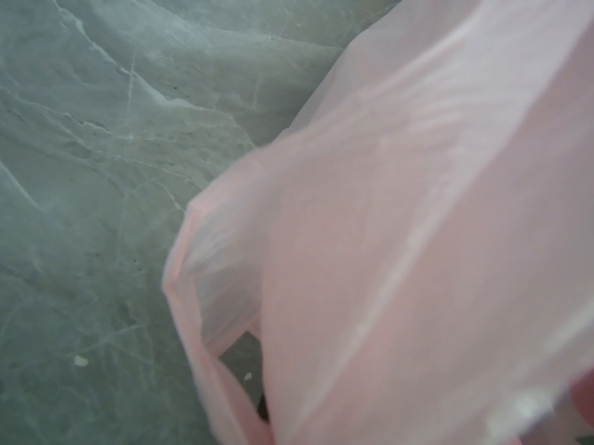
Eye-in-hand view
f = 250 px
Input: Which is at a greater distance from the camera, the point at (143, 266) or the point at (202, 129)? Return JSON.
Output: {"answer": "point at (202, 129)"}
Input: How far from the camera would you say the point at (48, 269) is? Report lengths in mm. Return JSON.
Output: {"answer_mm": 108}
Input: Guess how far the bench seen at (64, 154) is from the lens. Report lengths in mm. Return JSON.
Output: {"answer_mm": 121}
